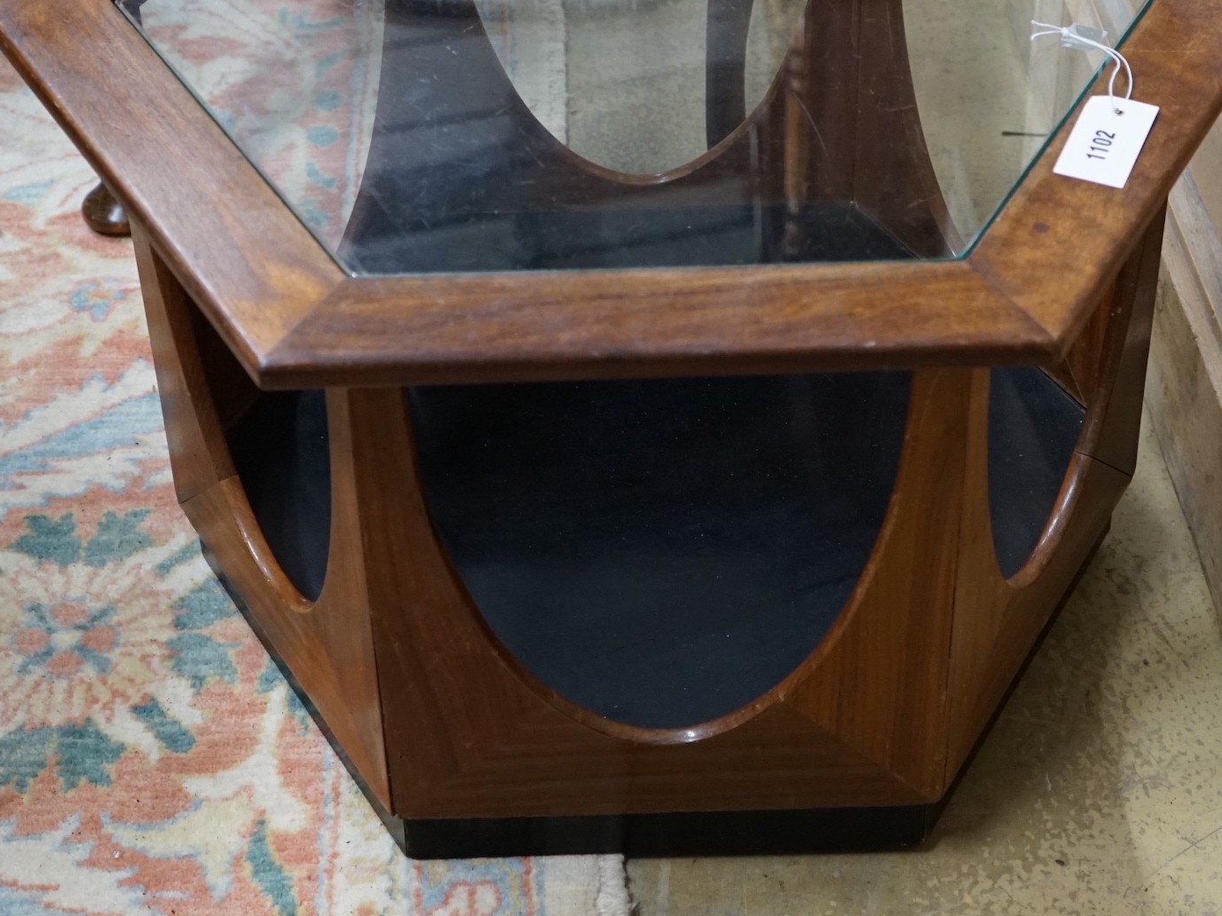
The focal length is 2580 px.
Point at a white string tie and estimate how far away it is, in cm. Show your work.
Pixel: (1089, 42)
Endpoints: (1034, 22), (1131, 78)
Size in the image = √((1131 - 1034)² + (78 - 22)²) = 112 px
Actual size ≈ 5.7 cm
Depth = focal length · actual size / size in the image = 2580 · 5.7 / 112 = 131.3 cm
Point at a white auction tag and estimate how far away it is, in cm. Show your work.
Pixel: (1107, 141)
Endpoints: (1072, 177), (1143, 102)
Size in the image = √((1143 - 1072)² + (177 - 102)²) = 103 px
Actual size ≈ 4.9 cm
Depth = focal length · actual size / size in the image = 2580 · 4.9 / 103 = 122.7 cm
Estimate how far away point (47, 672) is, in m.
1.553
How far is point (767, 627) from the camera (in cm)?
139.6
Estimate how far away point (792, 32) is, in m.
1.422
